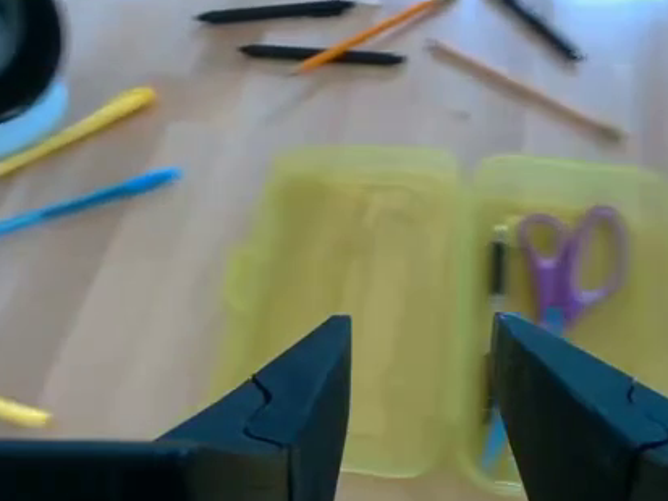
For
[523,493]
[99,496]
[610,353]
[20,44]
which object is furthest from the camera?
[20,44]

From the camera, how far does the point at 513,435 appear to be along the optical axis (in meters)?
0.09

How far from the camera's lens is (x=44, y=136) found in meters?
0.42

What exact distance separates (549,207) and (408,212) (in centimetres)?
10.4

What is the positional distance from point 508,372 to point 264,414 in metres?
0.05

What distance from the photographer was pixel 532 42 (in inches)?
18.28

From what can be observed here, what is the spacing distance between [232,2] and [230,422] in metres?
0.51

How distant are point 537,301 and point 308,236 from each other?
0.16 meters

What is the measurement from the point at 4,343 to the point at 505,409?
1.148ft

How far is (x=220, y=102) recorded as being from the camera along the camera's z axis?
0.44 metres

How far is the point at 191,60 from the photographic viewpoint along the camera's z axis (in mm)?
461

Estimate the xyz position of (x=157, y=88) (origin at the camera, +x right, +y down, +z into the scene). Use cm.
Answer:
(-14.8, -13.7, 44.7)

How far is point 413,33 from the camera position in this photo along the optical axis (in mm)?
473

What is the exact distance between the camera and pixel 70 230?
1.256ft

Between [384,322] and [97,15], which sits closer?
[384,322]

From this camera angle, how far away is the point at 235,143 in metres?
0.42

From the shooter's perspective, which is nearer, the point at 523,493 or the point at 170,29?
the point at 523,493

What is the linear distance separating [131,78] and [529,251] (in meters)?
0.35

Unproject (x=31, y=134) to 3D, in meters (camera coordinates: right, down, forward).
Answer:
(-0.236, -0.091, 0.418)

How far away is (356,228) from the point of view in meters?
0.38

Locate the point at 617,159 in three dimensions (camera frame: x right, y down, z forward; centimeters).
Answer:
(22.4, -7.2, 40.2)

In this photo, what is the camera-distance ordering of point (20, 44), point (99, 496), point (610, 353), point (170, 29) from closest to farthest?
point (99, 496), point (610, 353), point (20, 44), point (170, 29)

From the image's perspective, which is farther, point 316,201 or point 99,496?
point 316,201
